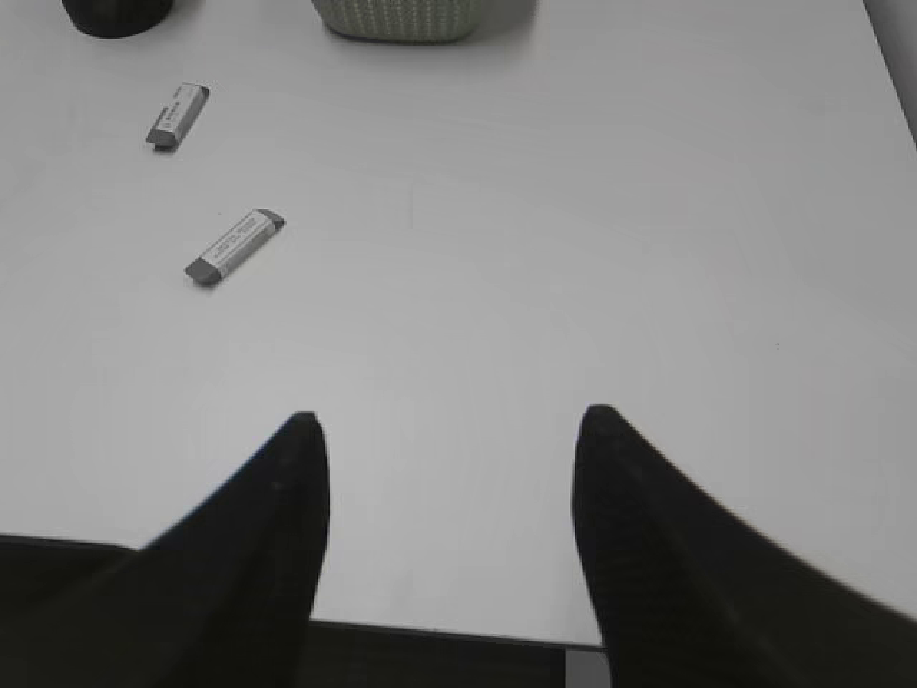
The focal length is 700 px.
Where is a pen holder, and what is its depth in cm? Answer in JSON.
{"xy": [374, 20], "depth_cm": 49.7}
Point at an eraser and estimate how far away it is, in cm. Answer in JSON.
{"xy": [176, 118], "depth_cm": 46.2}
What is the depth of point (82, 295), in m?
0.400
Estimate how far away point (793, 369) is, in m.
0.375
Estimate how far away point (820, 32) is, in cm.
51.9
